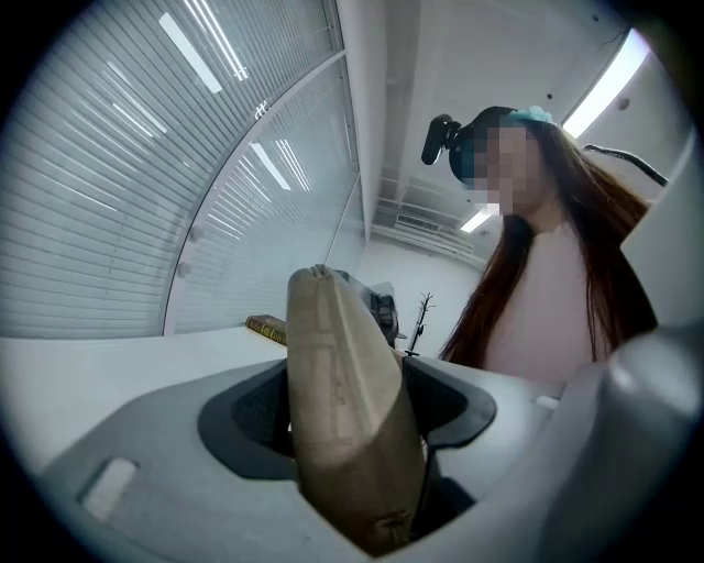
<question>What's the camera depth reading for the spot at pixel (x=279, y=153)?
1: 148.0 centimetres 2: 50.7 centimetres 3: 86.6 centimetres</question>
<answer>2</answer>
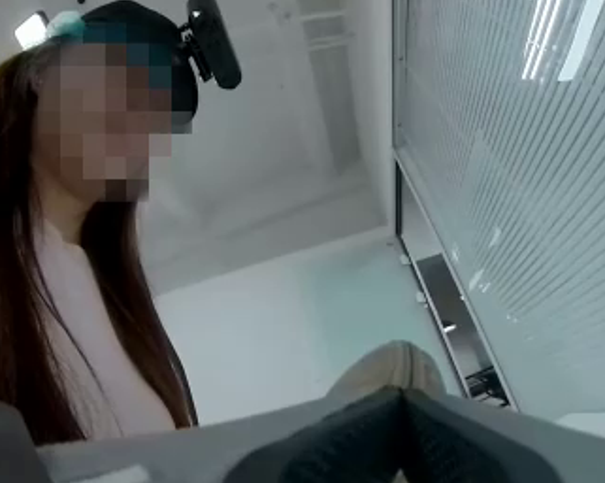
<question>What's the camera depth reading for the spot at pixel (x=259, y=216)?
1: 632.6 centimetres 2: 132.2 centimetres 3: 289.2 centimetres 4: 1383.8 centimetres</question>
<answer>3</answer>
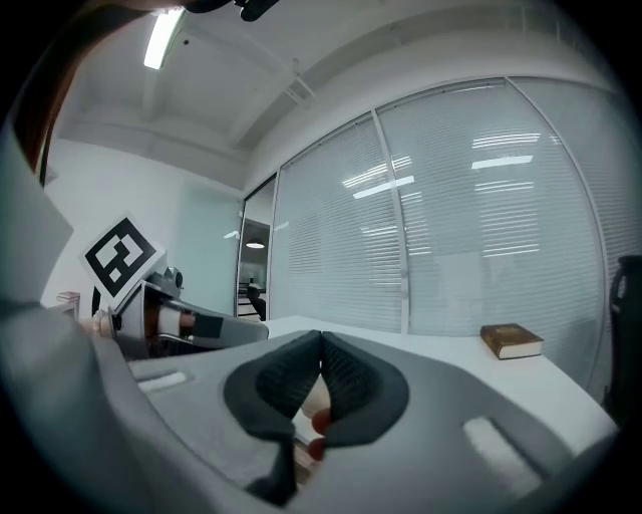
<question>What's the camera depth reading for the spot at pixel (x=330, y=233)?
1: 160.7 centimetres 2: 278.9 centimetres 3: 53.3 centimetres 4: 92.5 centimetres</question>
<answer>4</answer>
